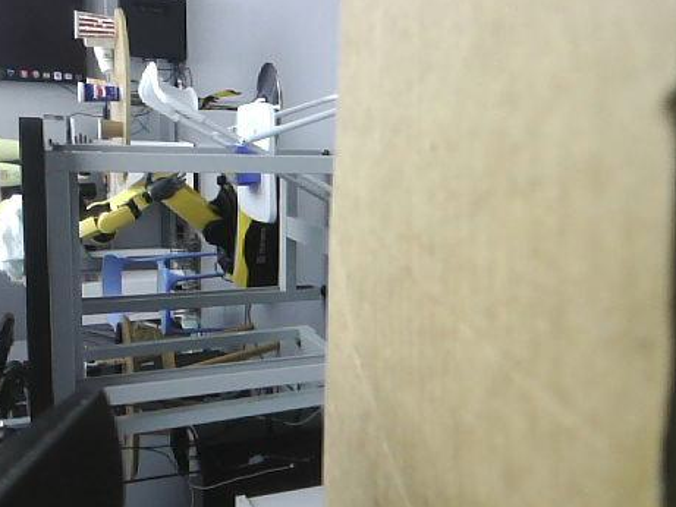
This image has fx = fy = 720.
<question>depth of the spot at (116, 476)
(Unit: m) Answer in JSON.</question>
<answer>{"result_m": 0.120}</answer>
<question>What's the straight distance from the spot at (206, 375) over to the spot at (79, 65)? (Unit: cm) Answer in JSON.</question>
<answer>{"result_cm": 404.5}</answer>
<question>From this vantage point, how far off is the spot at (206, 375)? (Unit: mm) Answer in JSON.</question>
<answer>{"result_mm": 1669}</answer>
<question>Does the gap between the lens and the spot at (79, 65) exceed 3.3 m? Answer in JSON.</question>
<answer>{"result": true}</answer>
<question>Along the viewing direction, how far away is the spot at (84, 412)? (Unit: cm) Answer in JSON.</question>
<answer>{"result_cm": 10.9}</answer>
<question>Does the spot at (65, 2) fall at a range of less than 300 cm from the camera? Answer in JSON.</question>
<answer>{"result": false}</answer>
